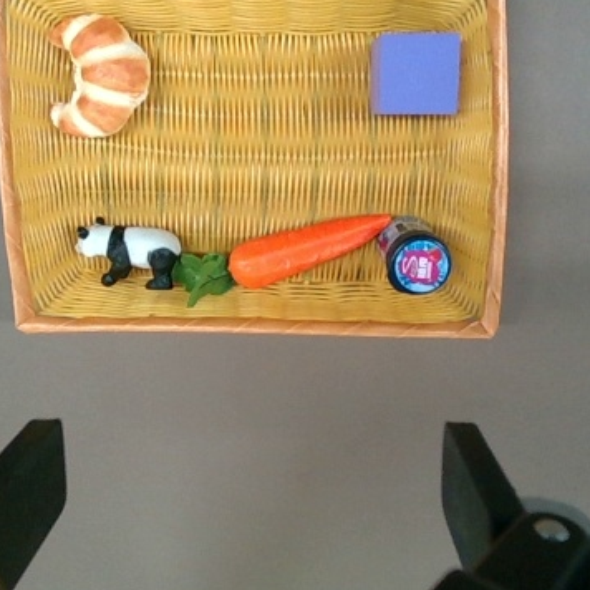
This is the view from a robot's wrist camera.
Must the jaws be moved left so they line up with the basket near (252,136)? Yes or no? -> yes
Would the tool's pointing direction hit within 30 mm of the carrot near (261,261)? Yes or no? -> yes
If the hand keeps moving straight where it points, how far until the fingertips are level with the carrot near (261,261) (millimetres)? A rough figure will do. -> approx. 380 mm
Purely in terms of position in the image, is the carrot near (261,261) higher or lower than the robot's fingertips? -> higher
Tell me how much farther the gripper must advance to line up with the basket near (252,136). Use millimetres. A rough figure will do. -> approx. 408 mm
